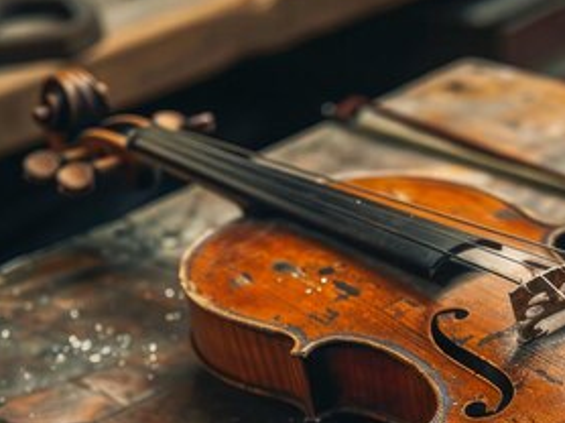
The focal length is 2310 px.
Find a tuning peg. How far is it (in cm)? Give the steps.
Location: (90, 175)
Edges: (57, 184), (124, 165)
Size in pixels = √((124 − 57)² + (184 − 165)²) = 70 px
True size ≈ 3.4 cm
Depth = focal length × true size ÷ size in pixels = 2310 × 3.4 ÷ 70 = 112.2 cm
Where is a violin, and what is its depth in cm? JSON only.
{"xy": [539, 381], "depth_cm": 95.7}
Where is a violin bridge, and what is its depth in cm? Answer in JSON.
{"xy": [555, 297], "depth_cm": 98.9}
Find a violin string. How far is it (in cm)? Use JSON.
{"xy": [405, 206], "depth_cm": 110.0}
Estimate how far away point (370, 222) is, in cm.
106.5
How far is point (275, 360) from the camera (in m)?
1.029
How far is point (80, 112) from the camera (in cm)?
117.5
